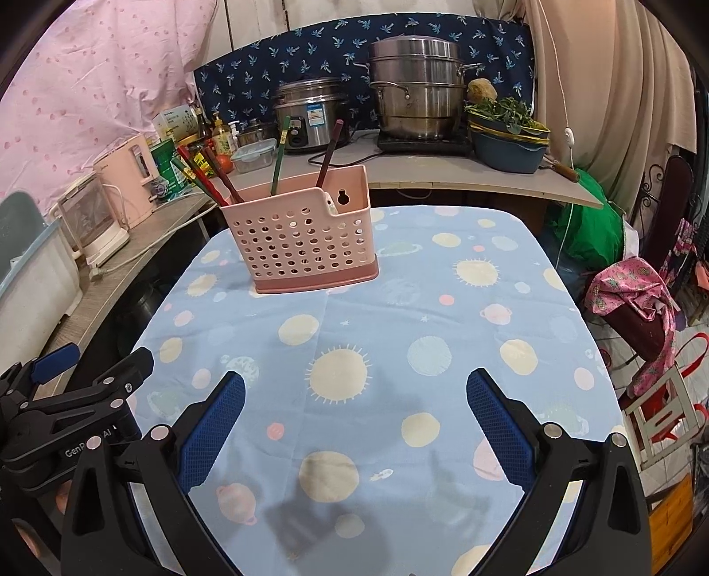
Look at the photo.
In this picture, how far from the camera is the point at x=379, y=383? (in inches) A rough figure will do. 11 in.
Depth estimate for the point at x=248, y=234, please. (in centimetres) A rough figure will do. 33 cm.
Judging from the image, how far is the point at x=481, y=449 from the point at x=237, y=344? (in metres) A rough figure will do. 0.30 m.
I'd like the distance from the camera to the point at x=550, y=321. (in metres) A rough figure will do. 0.29 m.
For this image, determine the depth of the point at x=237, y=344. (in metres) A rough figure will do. 0.33 m.
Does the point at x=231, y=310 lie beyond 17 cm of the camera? Yes.
